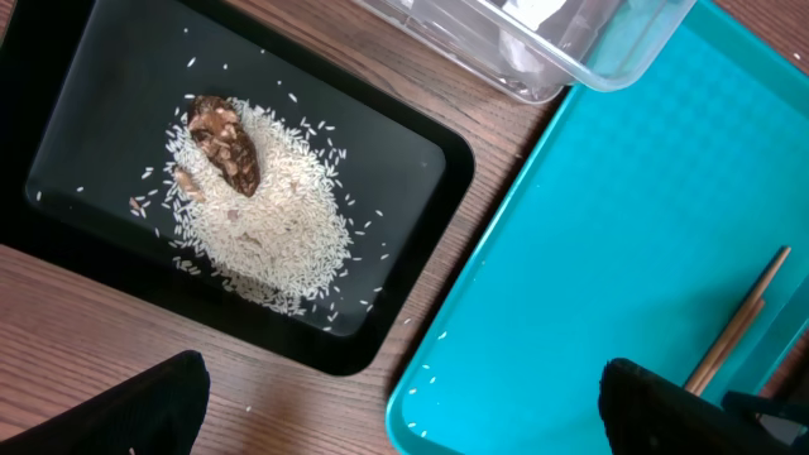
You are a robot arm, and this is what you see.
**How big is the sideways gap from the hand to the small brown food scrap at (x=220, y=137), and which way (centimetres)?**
11.5 to the left

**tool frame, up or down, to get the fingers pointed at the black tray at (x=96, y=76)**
up

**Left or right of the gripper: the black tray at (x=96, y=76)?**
left

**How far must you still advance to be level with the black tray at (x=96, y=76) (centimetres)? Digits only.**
20.4

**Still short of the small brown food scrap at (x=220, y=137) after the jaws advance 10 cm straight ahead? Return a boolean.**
True

